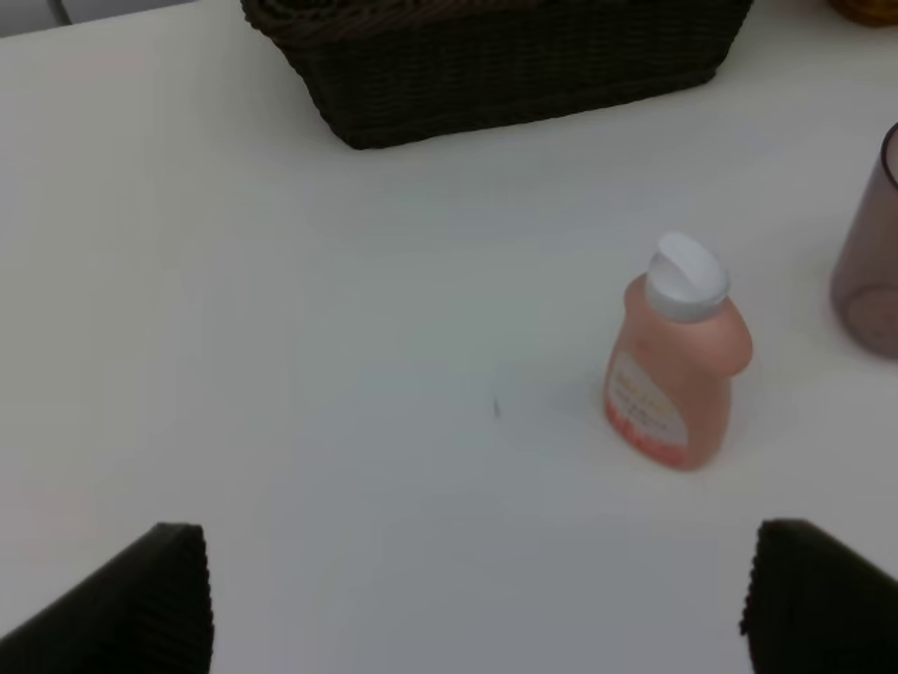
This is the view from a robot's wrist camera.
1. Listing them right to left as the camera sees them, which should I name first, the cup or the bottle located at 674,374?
the cup
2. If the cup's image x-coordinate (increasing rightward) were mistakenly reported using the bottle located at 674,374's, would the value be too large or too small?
too small
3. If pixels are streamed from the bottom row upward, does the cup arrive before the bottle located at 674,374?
no
